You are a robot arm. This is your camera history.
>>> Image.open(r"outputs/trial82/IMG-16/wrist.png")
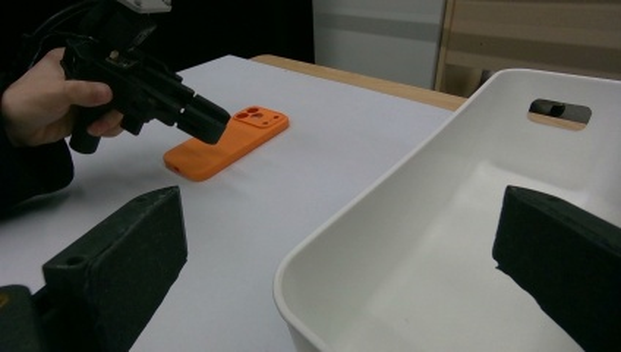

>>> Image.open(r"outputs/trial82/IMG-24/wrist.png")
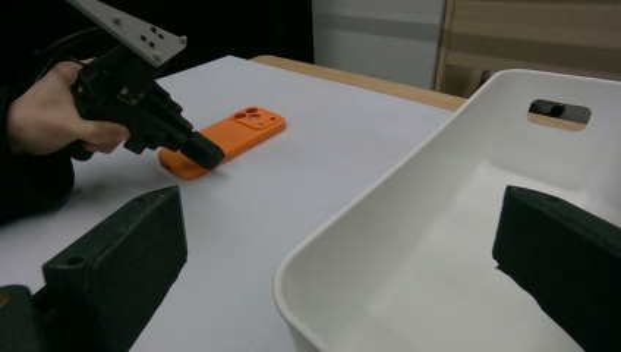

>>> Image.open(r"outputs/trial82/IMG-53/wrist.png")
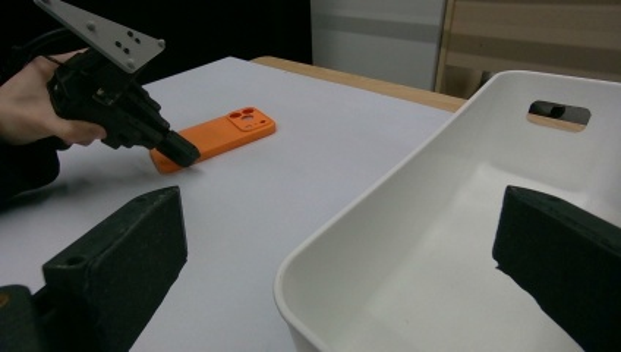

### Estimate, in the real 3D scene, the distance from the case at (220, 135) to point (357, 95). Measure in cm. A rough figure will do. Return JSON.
{"estimate_cm": 22}

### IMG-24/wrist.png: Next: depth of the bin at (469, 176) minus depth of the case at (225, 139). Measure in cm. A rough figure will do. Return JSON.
{"estimate_cm": -9}

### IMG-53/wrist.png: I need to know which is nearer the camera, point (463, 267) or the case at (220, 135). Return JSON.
{"estimate": "point (463, 267)"}

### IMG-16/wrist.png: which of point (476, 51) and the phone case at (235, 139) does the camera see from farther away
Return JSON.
{"estimate": "point (476, 51)"}

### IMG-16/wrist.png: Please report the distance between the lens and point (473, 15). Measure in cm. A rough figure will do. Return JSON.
{"estimate_cm": 123}

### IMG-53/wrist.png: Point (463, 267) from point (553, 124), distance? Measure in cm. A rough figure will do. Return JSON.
{"estimate_cm": 30}

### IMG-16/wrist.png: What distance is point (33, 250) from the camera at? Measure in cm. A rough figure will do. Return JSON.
{"estimate_cm": 27}

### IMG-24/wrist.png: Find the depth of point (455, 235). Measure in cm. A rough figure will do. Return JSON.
{"estimate_cm": 24}

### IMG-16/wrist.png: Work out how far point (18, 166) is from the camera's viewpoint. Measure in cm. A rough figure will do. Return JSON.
{"estimate_cm": 28}

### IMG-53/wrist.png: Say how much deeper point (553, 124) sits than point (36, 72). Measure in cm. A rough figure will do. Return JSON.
{"estimate_cm": 12}

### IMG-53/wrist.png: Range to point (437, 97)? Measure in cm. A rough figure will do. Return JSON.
{"estimate_cm": 50}

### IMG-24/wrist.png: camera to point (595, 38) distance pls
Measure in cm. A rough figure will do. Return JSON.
{"estimate_cm": 103}

